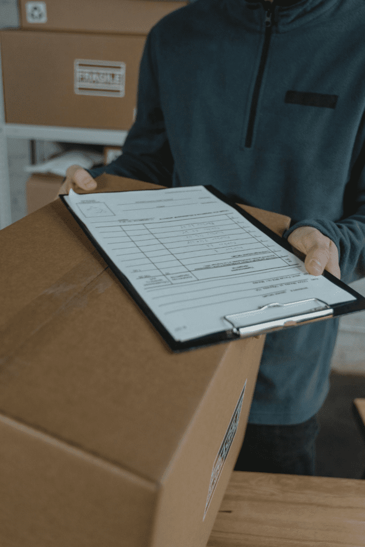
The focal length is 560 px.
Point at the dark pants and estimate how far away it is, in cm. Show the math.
Pixel: (280, 449)
Edges: (238, 454), (315, 445)
Size in the image = √((315 − 238)² + (454 − 445)²) = 78 px
Physical size ≈ 14.8 cm
Distance from the camera = focal length × physical size ÷ size in the image = 560 × 14.8 ÷ 78 = 106.3 cm
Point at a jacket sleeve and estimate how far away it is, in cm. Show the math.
Pixel: (145, 133)
Edges: (140, 180), (153, 29)
Size in the image = √((153 − 140)² + (180 − 29)²) = 152 px
Physical size ≈ 31.5 cm
Distance from the camera = focal length × physical size ÷ size in the image = 560 × 31.5 ÷ 152 = 116.1 cm
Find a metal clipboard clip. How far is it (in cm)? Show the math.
Pixel: (278, 317)
Edges: (231, 324), (332, 308)
Size in the image = √((332 − 231)² + (324 − 308)²) = 102 px
Physical size ≈ 10.8 cm
Distance from the camera = focal length × physical size ÷ size in the image = 560 × 10.8 ÷ 102 = 59.3 cm
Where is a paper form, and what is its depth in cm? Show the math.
Pixel: (196, 258)
Edges: (64, 197), (354, 299)
Size in the image = √((354 − 64)² + (299 − 197)²) = 307 px
Physical size ≈ 36.7 cm
Distance from the camera = focal length × physical size ÷ size in the image = 560 × 36.7 ÷ 307 = 66.9 cm
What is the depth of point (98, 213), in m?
0.737
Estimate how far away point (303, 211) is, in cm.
104.7
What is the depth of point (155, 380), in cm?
52.8
